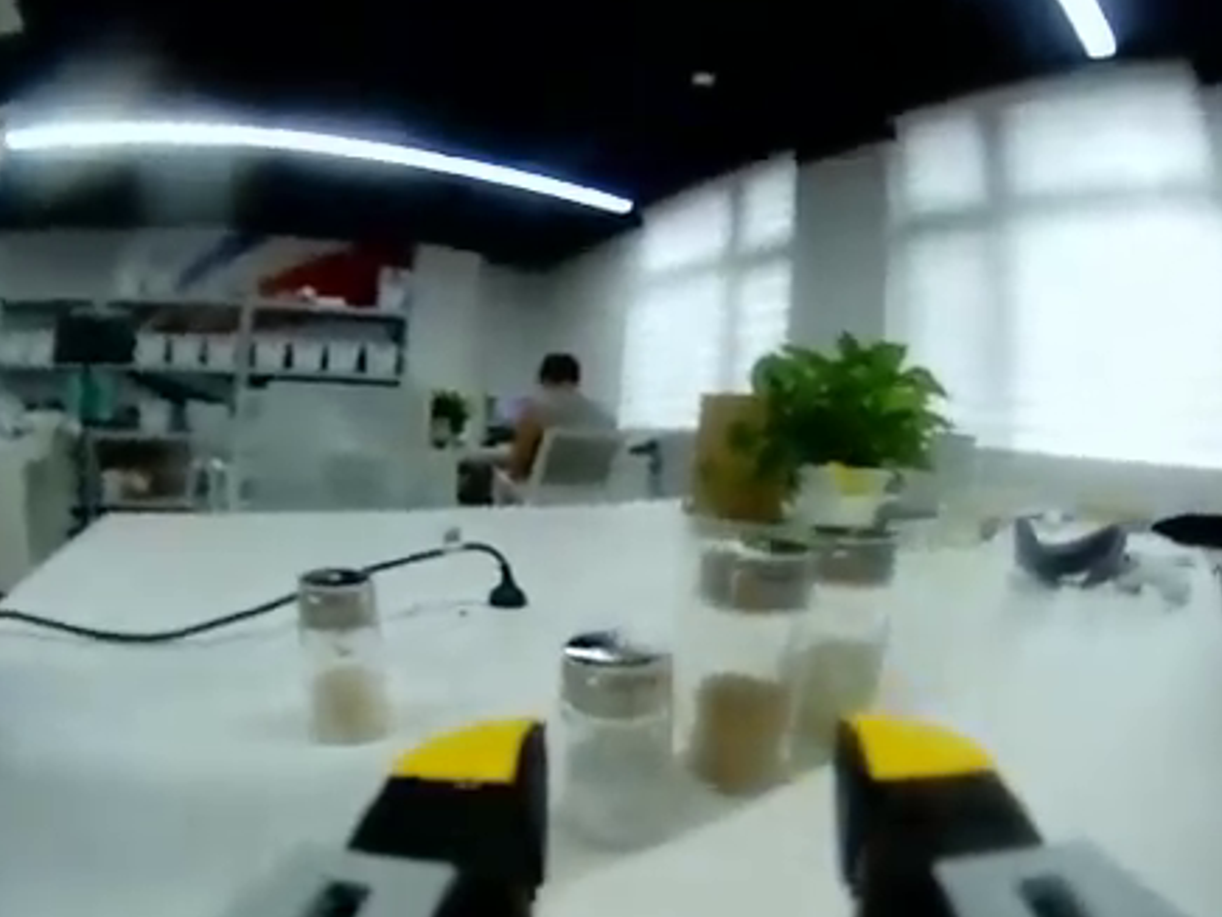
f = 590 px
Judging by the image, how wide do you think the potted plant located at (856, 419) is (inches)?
13.0 inches
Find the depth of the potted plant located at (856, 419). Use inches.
38.3 inches
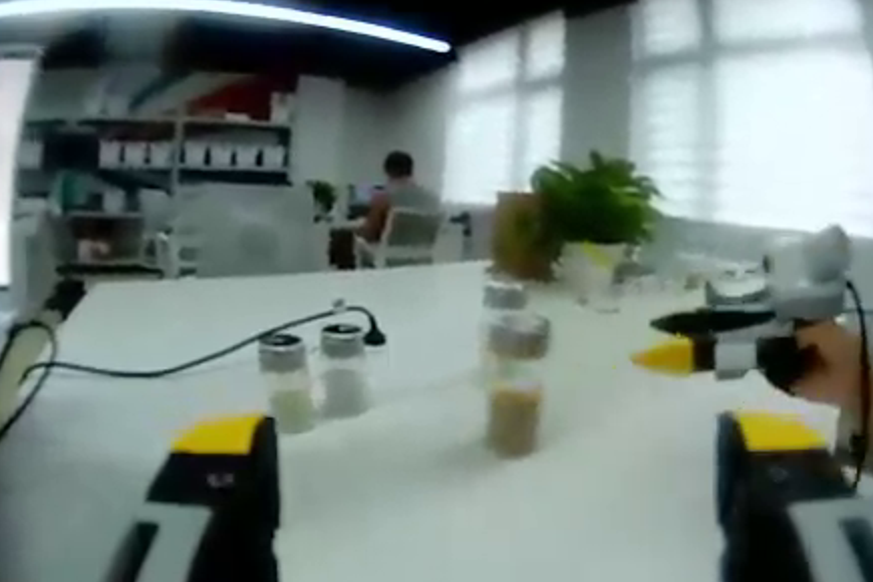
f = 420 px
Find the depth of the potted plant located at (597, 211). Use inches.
41.4 inches
